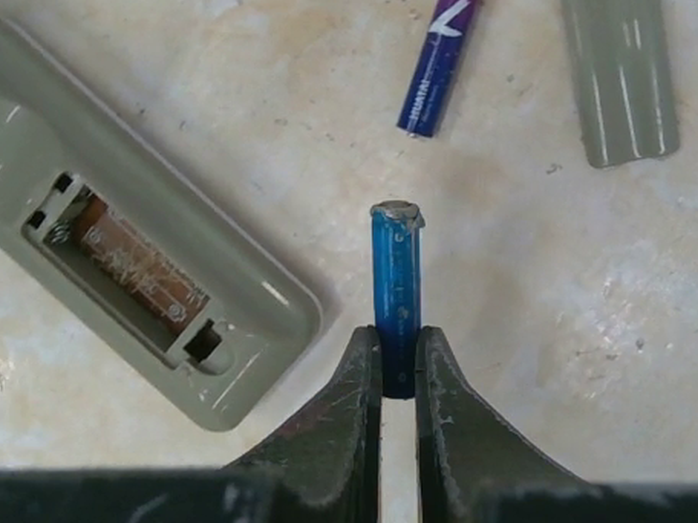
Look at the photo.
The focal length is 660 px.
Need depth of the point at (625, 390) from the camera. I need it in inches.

7.1

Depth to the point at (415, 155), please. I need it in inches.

7.2

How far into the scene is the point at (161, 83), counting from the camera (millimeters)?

194

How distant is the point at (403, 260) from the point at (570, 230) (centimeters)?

6.2

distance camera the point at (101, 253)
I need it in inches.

7.6

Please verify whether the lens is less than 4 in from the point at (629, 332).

nope

